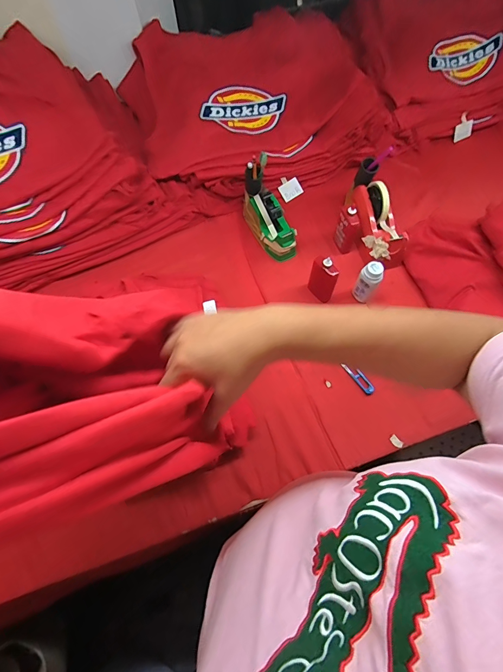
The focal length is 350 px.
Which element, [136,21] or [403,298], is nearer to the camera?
[403,298]

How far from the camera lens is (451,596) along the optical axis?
0.187 meters

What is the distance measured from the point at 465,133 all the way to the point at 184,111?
0.758 metres

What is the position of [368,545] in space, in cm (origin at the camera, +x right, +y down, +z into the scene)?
(8.0, 14.3, 24.0)

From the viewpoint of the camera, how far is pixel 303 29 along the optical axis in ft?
2.847

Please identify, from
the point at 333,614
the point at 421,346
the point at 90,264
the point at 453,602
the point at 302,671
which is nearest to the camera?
the point at 453,602

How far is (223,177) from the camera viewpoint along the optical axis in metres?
0.799

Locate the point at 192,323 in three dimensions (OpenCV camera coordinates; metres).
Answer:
(-0.065, -0.013, 0.383)

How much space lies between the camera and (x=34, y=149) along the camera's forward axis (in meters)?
0.720

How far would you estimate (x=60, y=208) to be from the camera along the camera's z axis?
2.386 feet

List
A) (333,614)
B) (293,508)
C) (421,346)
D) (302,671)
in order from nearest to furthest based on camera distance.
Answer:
1. (302,671)
2. (333,614)
3. (421,346)
4. (293,508)

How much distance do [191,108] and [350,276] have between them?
543mm

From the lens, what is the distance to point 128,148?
87.1 cm

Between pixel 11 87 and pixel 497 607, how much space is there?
3.396 ft

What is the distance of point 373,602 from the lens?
212 millimetres

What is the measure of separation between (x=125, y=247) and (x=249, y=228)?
29.5 centimetres

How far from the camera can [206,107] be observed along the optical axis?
82.9cm

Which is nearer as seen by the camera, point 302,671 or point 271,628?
point 302,671

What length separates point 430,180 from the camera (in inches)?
37.49

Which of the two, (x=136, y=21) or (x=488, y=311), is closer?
(x=488, y=311)

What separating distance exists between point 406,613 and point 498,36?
128.6 centimetres

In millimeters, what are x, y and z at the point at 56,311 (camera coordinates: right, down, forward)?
(-191, -24, 343)

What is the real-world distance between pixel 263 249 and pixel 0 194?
54.9 cm
